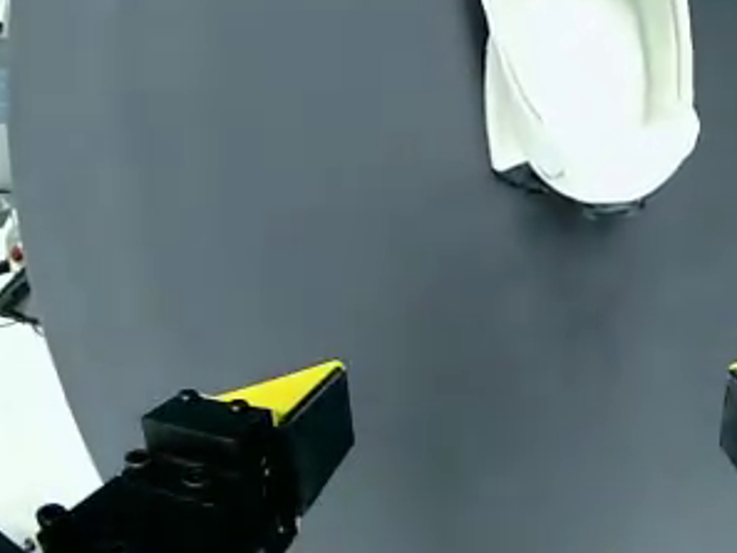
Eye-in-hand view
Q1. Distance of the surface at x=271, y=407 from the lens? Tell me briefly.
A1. Close to 10.1 cm.

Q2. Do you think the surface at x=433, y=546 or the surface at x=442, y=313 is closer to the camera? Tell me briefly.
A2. The surface at x=442, y=313, it seems.

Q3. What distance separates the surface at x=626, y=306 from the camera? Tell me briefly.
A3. About 25.7 cm from the camera.

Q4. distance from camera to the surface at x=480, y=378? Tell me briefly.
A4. About 28.9 cm from the camera.

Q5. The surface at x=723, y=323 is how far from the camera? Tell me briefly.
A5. I'd estimate 24.5 cm.

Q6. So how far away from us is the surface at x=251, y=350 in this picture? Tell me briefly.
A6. 32.4 cm or so.

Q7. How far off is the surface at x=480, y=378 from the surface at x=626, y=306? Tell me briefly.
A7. Straight line: 9.2 cm.

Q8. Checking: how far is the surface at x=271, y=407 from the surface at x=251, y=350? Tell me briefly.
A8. roughly 23.0 cm

